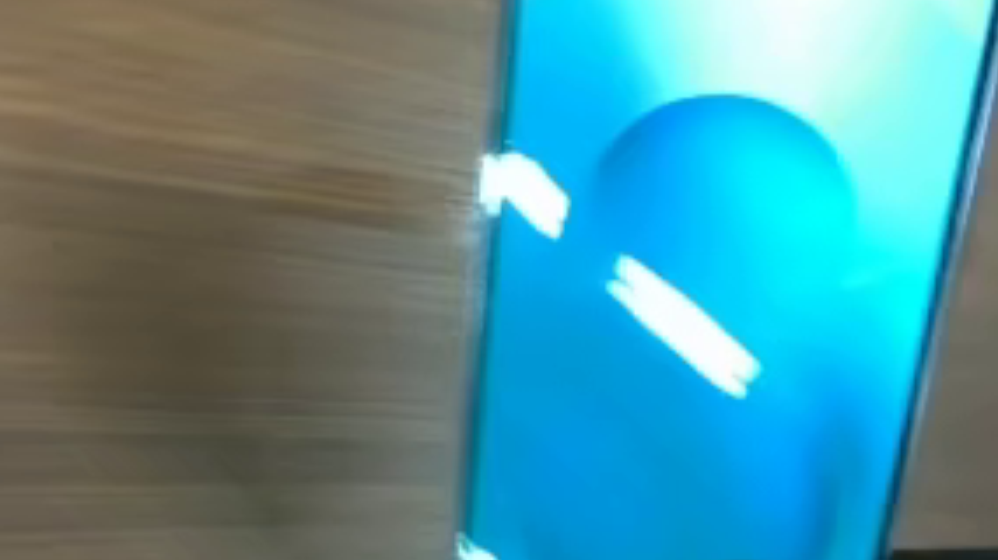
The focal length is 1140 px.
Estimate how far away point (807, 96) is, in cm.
16.1
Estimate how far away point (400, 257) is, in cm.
31.6
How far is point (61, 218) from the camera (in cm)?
26.5
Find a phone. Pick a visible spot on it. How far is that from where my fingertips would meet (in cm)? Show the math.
Where the fingertips would meet: at (490, 530), depth ≈ 9.5 cm
Phone: at (747, 50), depth ≈ 15.9 cm
Forward = object depth − fingertip depth = 15.9 − 9.5 = 6.4 cm
Right of the fingertips ≈ 3.5 cm
Down from the fingertips ≈ -4.5 cm
Distance = √(forward² + right² + down²) = √(6.4² + 3.5² + (-4.5)²) = 8.6 cm
